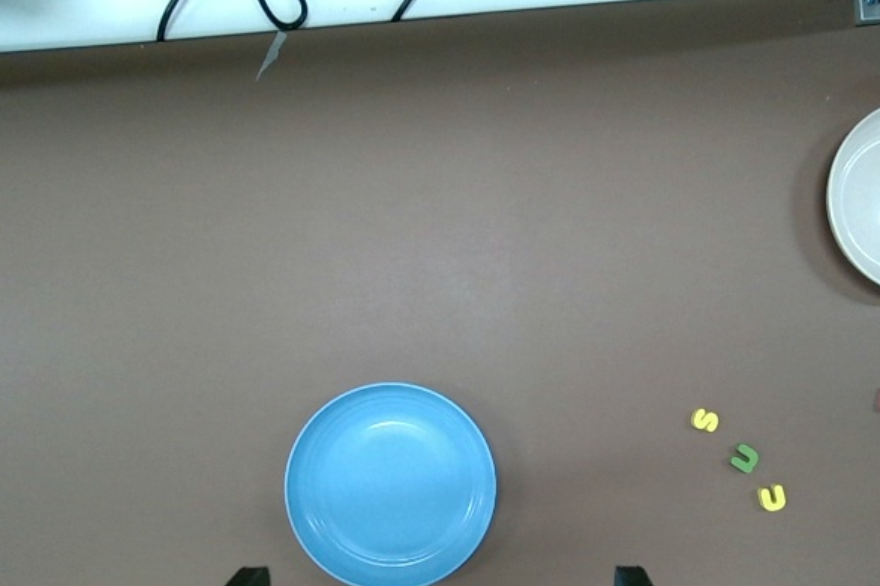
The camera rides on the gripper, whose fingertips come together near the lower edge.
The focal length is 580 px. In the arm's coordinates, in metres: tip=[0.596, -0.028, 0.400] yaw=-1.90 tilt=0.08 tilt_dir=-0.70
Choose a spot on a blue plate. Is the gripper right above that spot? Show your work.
Blue plate: at (392, 478)
Spot straight below the gripper: (460, 417)
Gap right in the picture ≈ -0.068 m
Gap up in the picture ≈ -0.060 m
Picture right, in the arm's axes = (cos(yaw), sin(yaw)) = (cos(-1.90), sin(-1.90)) = (-0.323, -0.946)
Picture up, in the arm's axes = (-sin(yaw), cos(yaw)) = (0.946, -0.323)
Move = gap right × picture right + gap up × picture up = -0.068 × (-0.323, -0.946) + (-0.060) × (0.946, -0.323) = (-0.035, 0.084) m
Target = tip + move = (0.596, -0.028) + (-0.035, 0.084) = (0.561, 0.056) m
Distance to move = √((-0.035)² + 0.084²) = 0.091 m
Lined up (within 0.02 m)? 0.091 ≥ 0.02, so no
